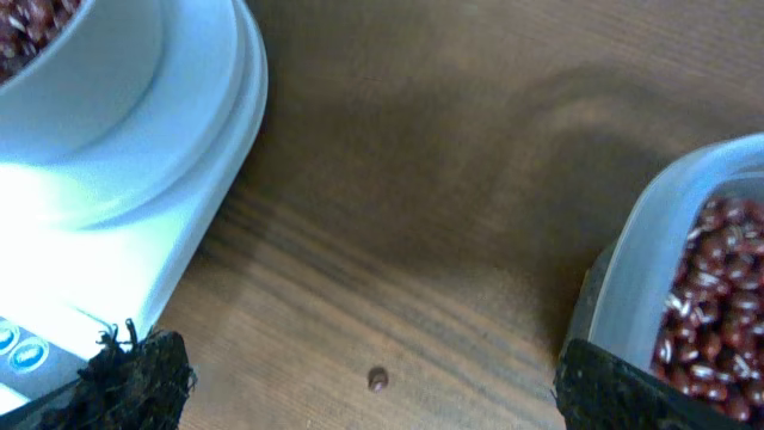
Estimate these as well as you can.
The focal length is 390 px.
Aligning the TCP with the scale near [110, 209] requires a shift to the left.
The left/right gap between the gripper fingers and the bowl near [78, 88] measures four inches to the left.
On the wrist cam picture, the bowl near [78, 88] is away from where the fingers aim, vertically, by two inches up.
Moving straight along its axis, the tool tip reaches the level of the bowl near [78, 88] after two inches.
